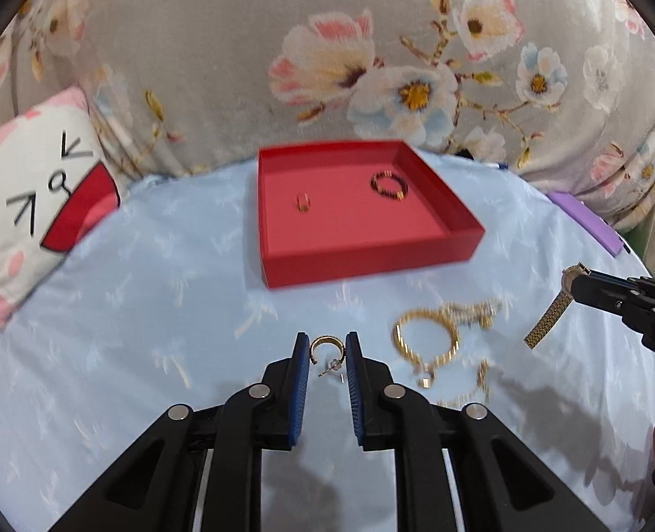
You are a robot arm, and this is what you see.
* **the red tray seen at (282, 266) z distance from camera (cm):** 24
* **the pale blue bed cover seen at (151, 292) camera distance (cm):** 25
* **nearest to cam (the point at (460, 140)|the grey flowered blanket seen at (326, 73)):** grey flowered blanket seen at (326, 73)
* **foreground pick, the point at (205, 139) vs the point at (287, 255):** point at (287, 255)
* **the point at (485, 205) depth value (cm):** 38
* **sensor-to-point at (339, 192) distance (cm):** 38
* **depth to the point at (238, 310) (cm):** 24
